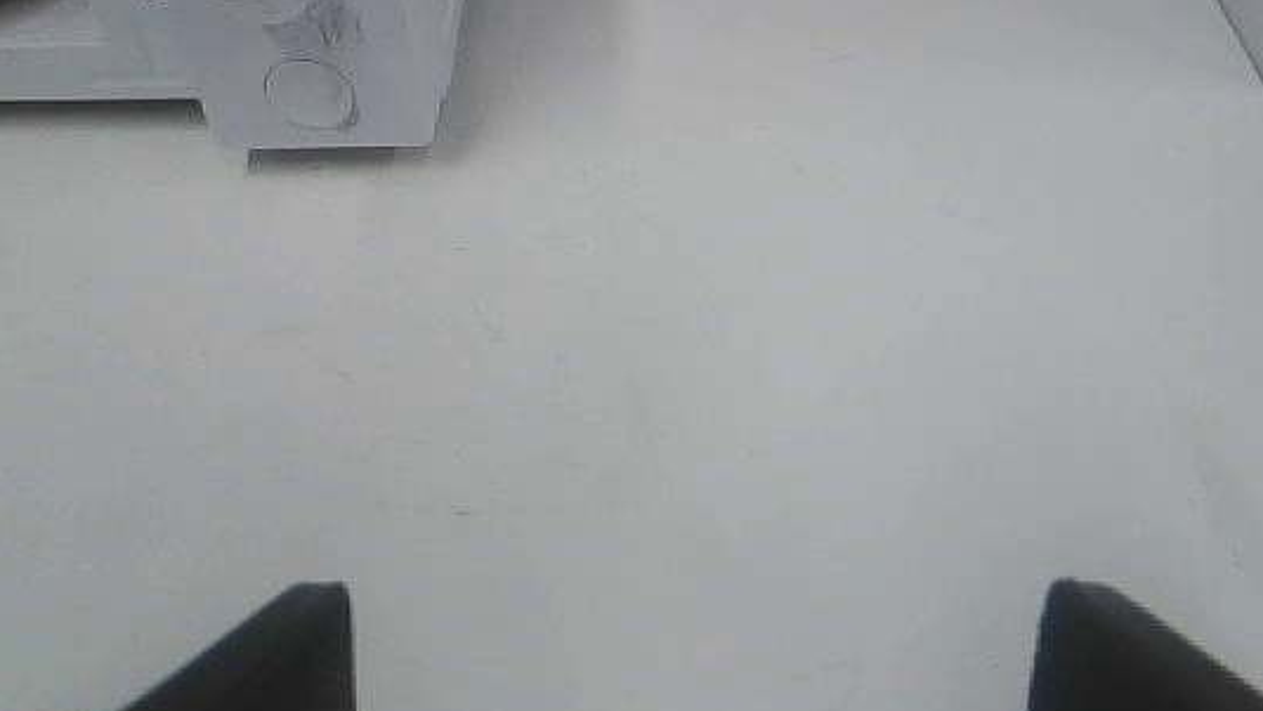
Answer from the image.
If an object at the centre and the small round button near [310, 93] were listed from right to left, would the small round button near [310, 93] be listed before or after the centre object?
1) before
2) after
2
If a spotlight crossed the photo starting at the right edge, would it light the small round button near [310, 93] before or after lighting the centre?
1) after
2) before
1
